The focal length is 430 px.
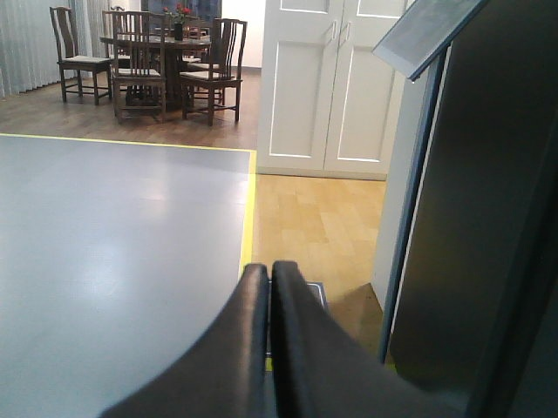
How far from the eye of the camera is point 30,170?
9.684 ft

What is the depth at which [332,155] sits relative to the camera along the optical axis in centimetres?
341.8

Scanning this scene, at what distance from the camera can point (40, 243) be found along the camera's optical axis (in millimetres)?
2006

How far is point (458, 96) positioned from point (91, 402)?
126.3cm

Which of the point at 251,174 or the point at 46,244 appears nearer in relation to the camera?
the point at 46,244

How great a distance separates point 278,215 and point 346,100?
3.640 ft

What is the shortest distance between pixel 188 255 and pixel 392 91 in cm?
205.0

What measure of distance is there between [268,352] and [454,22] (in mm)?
682

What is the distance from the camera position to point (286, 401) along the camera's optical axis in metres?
0.08

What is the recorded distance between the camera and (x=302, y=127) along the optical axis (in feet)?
11.00

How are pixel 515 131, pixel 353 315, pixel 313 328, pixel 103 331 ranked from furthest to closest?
pixel 353 315
pixel 103 331
pixel 515 131
pixel 313 328

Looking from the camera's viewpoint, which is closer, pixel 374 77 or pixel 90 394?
pixel 90 394

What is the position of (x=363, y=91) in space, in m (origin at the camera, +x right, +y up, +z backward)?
(0.692, 0.738, -3.220)

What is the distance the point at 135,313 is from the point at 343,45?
91.72 inches

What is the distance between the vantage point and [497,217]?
840 mm

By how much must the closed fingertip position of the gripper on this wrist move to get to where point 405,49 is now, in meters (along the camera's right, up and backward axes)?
(0.245, 0.285, -0.664)

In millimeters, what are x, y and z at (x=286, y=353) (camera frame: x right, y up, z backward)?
(3, -33, -86)

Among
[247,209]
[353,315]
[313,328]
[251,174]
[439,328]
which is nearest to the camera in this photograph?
[313,328]

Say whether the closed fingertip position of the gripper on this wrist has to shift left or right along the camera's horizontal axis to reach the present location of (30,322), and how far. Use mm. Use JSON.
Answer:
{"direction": "left", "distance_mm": 831}

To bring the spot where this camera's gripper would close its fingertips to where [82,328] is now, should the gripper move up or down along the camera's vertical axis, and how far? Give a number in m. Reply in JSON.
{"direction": "down", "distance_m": 0.449}

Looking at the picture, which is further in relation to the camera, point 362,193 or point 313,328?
point 362,193

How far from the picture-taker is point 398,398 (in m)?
0.06

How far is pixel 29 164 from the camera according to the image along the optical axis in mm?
3046

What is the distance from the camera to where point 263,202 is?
2.86 metres

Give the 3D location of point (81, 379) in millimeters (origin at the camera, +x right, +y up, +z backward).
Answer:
(-560, -563, -1287)

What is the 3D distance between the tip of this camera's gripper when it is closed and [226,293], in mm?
1329

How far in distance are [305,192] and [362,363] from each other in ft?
10.09
